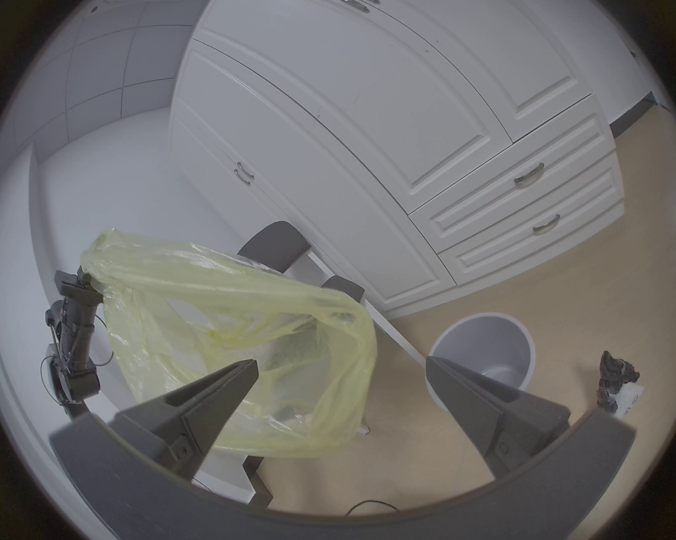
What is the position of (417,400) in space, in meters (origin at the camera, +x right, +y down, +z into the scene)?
(0.273, 0.445, 0.516)

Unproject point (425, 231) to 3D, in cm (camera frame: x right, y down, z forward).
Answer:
(30.4, -13.2, 59.2)

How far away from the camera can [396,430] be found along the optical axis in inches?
18.58

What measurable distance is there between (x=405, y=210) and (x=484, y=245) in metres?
0.305

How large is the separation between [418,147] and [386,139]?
0.096 meters

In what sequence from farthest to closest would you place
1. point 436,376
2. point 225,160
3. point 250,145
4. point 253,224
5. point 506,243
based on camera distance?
point 253,224, point 225,160, point 250,145, point 506,243, point 436,376

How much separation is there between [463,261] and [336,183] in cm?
54.4

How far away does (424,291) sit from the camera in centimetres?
75.7

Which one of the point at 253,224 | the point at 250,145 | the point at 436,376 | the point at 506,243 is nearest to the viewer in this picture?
the point at 436,376

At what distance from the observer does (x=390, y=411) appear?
0.552m

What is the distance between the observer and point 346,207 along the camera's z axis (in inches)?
25.89

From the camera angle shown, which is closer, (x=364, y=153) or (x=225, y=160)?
(x=364, y=153)

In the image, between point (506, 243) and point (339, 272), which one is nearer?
point (506, 243)

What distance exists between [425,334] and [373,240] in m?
0.459

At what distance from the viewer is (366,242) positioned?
28.41 inches

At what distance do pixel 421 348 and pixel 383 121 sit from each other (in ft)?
2.681

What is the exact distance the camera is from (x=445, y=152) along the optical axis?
420 millimetres

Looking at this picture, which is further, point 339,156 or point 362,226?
point 362,226

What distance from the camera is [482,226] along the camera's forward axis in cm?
49.1

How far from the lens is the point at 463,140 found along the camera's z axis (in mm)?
375

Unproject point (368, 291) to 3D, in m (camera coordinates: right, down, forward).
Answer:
(0.150, 0.106, 0.896)

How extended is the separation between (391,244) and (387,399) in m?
0.600

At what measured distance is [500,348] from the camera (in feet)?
1.122
